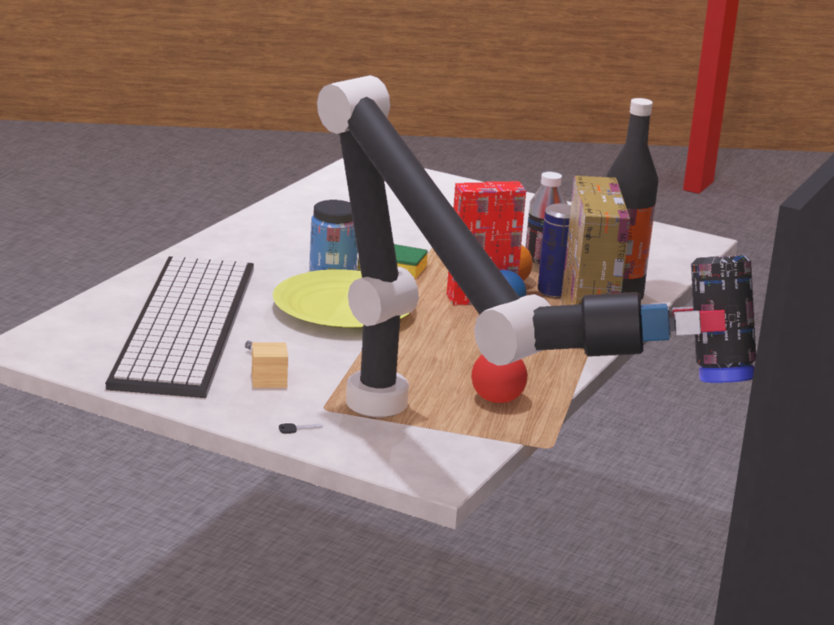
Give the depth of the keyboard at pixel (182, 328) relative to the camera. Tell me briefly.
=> Maybe 2.37 m.
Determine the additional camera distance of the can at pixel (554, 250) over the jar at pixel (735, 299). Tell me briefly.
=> Just about 0.79 m.
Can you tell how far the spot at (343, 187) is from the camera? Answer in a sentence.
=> It's 2.98 m away.
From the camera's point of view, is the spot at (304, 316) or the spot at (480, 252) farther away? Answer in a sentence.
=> The spot at (304, 316), it's more distant.
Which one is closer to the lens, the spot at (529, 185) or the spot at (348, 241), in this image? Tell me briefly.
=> Closer: the spot at (348, 241)
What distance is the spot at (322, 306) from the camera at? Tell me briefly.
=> Depth: 2.50 m.
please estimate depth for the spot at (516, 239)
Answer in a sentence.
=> It's 2.52 m away.
